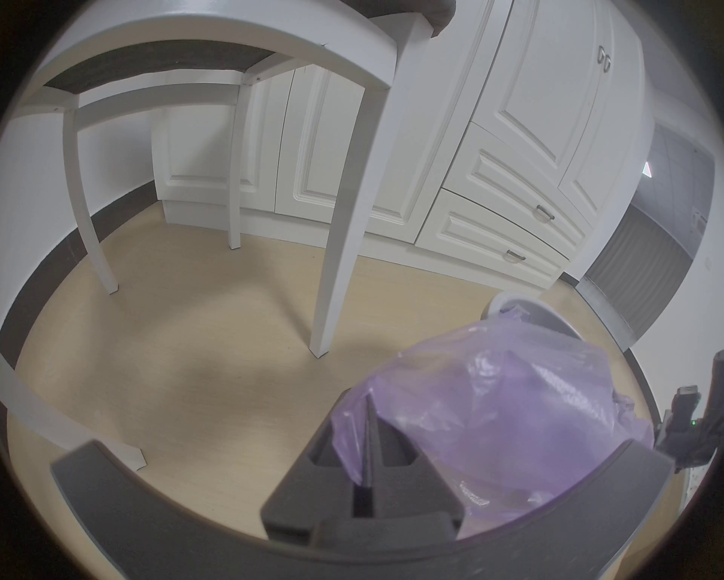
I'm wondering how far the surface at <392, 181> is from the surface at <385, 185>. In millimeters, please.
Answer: 20 mm
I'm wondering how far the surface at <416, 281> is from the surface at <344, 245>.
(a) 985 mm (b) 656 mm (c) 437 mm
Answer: c
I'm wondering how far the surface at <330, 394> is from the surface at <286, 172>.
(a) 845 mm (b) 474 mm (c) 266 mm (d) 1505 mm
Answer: b
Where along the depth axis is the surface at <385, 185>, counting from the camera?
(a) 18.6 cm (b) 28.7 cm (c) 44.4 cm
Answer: c
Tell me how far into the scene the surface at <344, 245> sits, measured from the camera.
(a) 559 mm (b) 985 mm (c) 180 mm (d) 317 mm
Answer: c
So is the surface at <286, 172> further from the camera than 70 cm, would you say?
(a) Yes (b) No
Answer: b
